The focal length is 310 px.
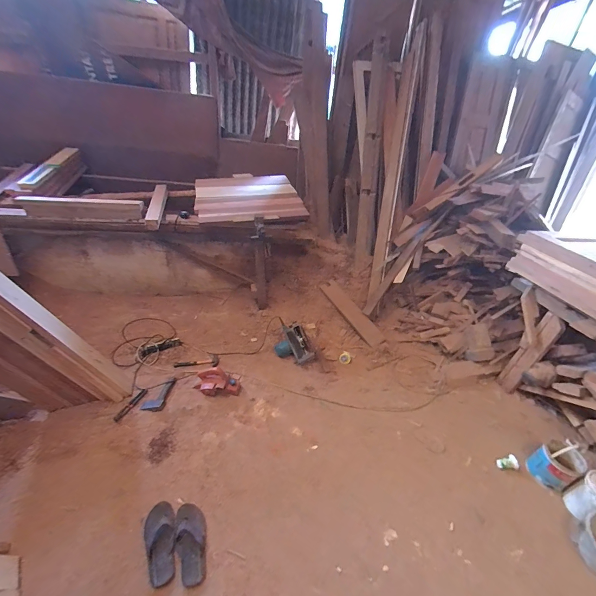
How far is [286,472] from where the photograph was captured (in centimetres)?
150.3

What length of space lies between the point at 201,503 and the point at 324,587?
597mm

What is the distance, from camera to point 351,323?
248.8cm

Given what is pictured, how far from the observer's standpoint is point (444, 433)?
6.014ft

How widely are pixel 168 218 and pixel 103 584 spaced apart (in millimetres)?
1899

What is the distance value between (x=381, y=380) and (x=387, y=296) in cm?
83.9

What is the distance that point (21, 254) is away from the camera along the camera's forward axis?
7.141 ft

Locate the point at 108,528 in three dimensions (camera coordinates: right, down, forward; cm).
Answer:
(-77.6, 93.8, 127.2)

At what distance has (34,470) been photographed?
4.719 feet

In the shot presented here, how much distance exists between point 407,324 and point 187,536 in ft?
6.533

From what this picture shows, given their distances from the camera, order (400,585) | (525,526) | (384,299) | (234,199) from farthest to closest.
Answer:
(384,299) > (234,199) > (525,526) > (400,585)

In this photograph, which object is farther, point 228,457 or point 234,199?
point 234,199

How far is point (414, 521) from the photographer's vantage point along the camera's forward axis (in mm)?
1430

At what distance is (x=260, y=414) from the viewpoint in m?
1.776

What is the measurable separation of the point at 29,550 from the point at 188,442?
2.177 ft

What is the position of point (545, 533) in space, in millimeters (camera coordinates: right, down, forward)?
(1164, 1109, 1503)

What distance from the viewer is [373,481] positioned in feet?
5.026

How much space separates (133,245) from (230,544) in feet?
6.414

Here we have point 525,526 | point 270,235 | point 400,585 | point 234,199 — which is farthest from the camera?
point 234,199

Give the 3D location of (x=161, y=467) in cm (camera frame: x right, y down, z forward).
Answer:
(-65.8, 81.8, 150.3)

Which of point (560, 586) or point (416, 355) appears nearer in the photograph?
point (560, 586)

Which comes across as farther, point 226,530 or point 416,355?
point 416,355

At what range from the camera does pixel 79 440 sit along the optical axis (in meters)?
1.558
